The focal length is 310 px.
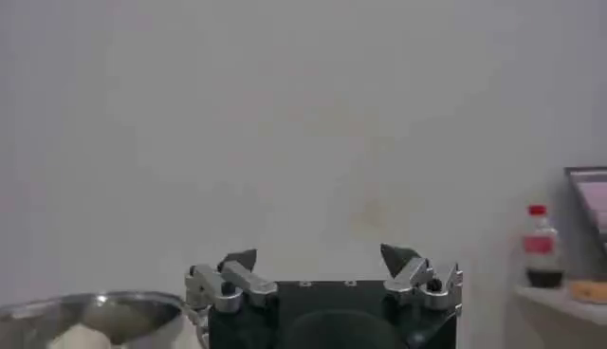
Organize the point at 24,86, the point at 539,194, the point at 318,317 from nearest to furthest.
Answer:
the point at 318,317
the point at 24,86
the point at 539,194

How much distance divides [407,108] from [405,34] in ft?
0.610

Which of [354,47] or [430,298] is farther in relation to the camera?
[354,47]

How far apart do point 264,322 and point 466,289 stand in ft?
2.474

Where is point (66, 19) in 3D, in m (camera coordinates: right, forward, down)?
(-0.501, 0.640, -0.334)

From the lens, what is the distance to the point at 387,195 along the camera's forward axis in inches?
28.33

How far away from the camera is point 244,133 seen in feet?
2.279

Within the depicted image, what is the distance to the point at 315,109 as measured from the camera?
0.717 meters

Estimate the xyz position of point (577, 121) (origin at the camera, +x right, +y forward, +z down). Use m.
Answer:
(0.698, 0.786, -0.147)

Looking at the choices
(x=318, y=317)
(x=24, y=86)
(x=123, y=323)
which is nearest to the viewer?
(x=318, y=317)

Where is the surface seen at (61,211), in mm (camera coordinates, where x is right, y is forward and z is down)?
(-518, 646, 68)

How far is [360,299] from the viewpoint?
11.9cm

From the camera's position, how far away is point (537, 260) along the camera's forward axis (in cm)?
67.2

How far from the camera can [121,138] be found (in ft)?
2.167

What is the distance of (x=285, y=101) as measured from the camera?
0.710 metres

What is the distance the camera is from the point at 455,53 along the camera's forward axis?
0.767m

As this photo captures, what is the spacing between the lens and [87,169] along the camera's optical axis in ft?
2.141

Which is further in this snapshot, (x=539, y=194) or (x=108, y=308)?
(x=539, y=194)

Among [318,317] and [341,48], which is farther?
[341,48]

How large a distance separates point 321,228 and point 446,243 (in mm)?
297

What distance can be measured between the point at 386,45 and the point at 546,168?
50.6 cm

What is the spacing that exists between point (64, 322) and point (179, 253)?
0.826ft

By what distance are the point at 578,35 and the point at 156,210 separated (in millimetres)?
1138
